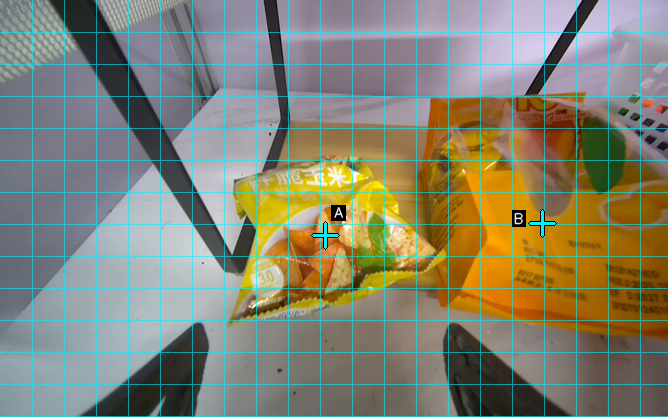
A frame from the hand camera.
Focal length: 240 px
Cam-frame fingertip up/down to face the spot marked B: Up.
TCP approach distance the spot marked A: 5 centimeters.
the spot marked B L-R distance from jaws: Right by 12 centimeters.
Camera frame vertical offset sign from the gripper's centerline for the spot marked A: Up.
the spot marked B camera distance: 13 centimeters.
